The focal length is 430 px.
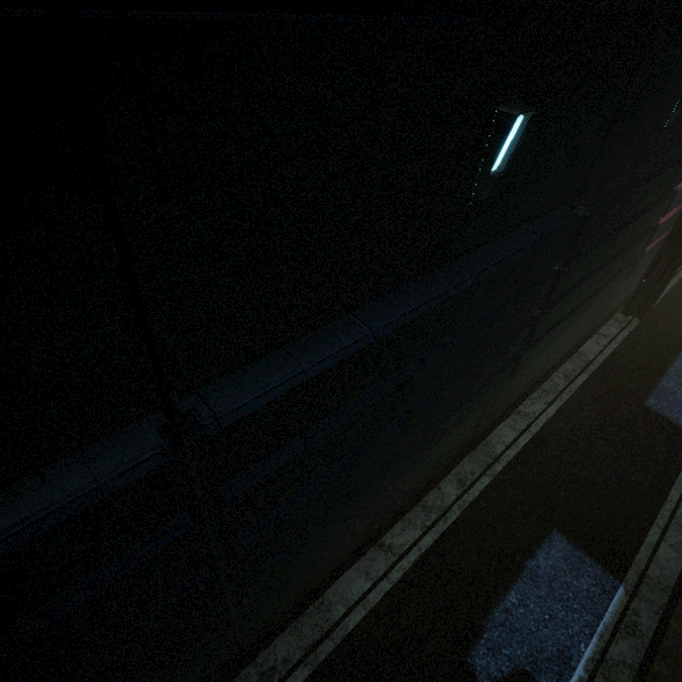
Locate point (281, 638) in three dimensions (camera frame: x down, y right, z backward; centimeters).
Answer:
(474, -92, -718)

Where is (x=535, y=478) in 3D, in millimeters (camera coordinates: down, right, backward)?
(3030, 4337, -9541)

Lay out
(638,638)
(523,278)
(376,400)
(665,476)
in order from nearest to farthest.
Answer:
1. (376,400)
2. (523,278)
3. (638,638)
4. (665,476)

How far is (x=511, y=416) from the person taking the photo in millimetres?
10791

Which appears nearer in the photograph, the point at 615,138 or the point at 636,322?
the point at 615,138

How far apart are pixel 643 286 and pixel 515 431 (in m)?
7.40

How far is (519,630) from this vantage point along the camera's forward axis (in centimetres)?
742

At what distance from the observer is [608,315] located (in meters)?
14.3

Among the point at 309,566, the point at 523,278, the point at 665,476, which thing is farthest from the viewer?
the point at 665,476

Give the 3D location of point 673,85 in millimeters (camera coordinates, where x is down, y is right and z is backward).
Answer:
(-3844, 5013, -6143)

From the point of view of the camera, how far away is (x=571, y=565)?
824cm

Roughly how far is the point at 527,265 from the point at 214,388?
13.9 feet

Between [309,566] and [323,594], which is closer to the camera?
[309,566]

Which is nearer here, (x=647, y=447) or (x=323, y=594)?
(x=323, y=594)

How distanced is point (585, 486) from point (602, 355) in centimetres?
495

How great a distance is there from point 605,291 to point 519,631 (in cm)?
764

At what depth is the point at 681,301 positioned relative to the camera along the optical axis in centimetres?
1518

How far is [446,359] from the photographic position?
209 inches

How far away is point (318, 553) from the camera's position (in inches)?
266

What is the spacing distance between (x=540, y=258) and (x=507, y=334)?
1.33m

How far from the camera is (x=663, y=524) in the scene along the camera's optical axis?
8.93 metres

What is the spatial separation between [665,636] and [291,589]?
648 centimetres

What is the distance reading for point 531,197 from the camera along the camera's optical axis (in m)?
4.91
